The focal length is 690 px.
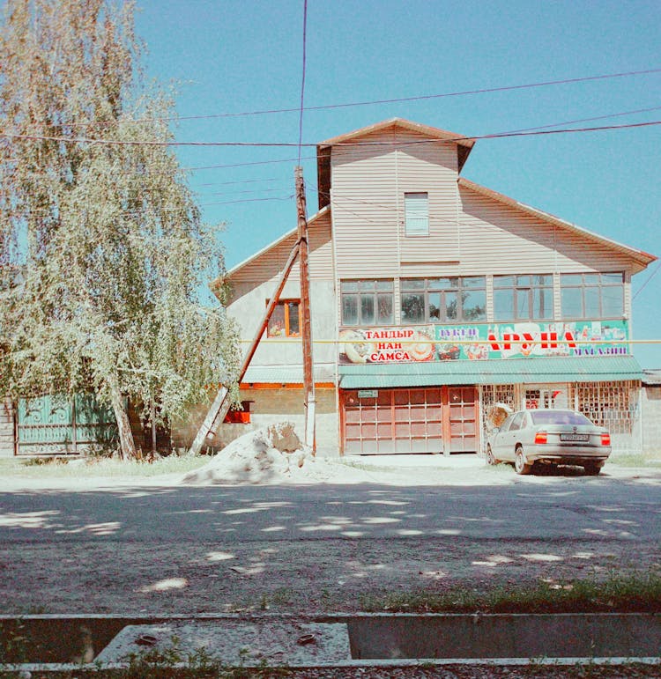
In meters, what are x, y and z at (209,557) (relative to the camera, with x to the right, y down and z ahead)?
(-1.13, 2.03, 6.43)

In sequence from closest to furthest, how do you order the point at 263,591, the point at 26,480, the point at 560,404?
the point at 263,591 < the point at 26,480 < the point at 560,404

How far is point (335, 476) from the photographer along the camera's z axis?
639 inches

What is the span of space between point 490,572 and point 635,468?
15.1 m

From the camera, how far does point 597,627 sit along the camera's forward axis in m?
4.42

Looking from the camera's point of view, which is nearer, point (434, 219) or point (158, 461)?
point (158, 461)

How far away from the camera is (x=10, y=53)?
2097cm

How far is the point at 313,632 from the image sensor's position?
13.6ft

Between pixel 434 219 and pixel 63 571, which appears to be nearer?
pixel 63 571

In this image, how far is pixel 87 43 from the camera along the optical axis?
21859 millimetres

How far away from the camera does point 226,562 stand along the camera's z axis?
6.22 metres

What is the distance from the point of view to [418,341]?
2445cm

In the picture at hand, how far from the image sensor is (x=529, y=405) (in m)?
25.2

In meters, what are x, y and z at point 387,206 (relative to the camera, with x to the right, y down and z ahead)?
(2.16, -5.06, 26.19)

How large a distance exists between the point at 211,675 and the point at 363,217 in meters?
23.6

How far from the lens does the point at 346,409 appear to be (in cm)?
2545

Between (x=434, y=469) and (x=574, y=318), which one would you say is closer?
(x=434, y=469)

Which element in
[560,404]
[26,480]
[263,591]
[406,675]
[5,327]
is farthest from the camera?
[560,404]

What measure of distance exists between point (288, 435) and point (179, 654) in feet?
47.5

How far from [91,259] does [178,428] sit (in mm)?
7153

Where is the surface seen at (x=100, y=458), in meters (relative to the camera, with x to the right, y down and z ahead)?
(-7.25, 3.74, 21.67)

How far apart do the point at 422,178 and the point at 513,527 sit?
20.1 metres

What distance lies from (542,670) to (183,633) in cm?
206
